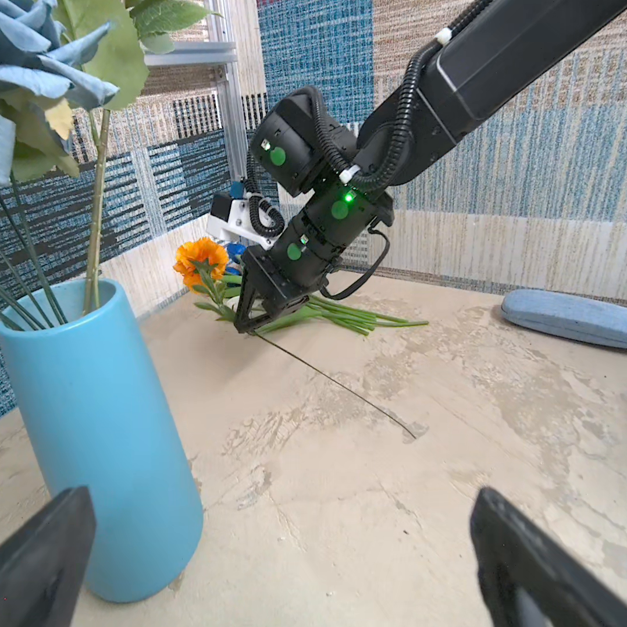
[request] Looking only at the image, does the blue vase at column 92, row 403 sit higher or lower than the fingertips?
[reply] The blue vase at column 92, row 403 is higher in the image.
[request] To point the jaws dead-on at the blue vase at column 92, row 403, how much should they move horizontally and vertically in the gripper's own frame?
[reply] It's 107 mm to the left and 73 mm down in the gripper's frame.
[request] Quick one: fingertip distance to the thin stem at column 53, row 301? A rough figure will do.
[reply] Around 209 mm to the thin stem at column 53, row 301.
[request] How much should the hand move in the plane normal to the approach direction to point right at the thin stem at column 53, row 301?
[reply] The alignment correction needed for the thin stem at column 53, row 301 in the gripper's own frame is 137 mm to the left and 30 mm down.
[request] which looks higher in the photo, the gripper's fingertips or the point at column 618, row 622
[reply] In the photo, the gripper's fingertips appear higher than the point at column 618, row 622.
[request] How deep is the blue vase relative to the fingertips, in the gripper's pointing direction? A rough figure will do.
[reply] Something like 118 mm.
